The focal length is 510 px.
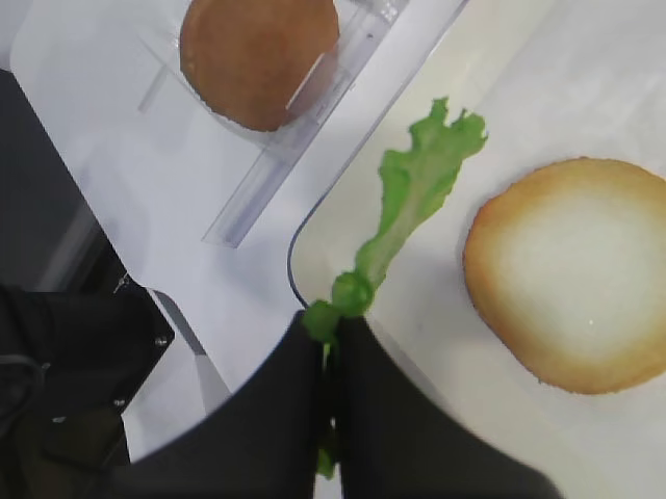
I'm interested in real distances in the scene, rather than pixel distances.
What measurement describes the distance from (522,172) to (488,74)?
0.184 feet

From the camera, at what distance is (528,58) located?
0.834 ft

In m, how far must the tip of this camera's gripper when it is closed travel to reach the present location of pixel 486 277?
0.132

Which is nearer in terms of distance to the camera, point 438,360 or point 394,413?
point 394,413

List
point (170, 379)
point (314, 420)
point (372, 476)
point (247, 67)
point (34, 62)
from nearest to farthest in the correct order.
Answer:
1. point (372, 476)
2. point (314, 420)
3. point (247, 67)
4. point (170, 379)
5. point (34, 62)

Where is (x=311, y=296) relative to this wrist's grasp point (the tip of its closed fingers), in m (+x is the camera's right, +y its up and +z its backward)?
(-0.013, -0.011, -0.167)

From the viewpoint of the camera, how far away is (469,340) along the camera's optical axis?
252 mm

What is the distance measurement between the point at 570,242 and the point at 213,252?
0.794 ft

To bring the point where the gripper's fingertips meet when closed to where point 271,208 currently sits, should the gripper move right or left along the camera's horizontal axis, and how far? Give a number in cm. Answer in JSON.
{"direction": "left", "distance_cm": 4.3}

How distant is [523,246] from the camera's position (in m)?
0.227

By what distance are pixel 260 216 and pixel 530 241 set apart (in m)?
0.184

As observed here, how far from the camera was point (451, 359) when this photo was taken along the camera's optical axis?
0.256 metres

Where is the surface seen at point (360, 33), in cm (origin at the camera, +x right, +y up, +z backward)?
(1.5, 12.3, -31.5)

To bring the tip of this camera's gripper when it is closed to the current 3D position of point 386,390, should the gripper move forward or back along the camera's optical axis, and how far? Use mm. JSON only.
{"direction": "back", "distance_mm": 40}

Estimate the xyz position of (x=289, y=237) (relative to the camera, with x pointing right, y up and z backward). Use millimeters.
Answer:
(-30, -2, -330)

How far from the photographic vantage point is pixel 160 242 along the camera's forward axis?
40.7cm

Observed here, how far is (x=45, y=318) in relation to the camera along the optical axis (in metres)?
0.356

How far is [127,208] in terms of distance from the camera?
0.439m

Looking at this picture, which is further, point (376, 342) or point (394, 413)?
point (376, 342)

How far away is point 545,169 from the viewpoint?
0.749 feet

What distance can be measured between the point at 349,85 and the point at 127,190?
23.3cm

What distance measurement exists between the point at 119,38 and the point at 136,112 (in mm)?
88

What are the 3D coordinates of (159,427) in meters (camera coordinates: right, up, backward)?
(-0.144, -0.159, -0.418)

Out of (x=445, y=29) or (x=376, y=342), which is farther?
(x=445, y=29)

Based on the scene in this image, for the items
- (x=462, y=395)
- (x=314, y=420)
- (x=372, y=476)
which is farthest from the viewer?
(x=462, y=395)

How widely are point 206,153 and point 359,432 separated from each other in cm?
34.4

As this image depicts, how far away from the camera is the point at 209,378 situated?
40.8 centimetres
